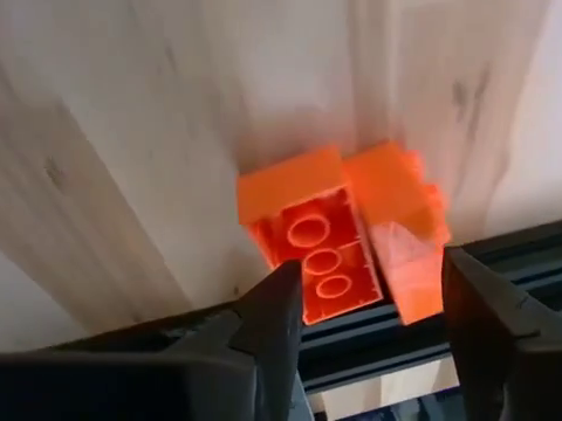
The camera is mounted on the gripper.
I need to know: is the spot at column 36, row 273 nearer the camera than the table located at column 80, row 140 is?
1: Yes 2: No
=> 2
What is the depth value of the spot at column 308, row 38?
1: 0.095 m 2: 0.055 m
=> 1
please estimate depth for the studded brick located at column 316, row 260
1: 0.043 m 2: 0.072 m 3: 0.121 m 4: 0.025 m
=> 3
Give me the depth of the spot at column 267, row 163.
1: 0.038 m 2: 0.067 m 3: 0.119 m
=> 3
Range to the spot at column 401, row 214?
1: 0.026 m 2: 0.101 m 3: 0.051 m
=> 2
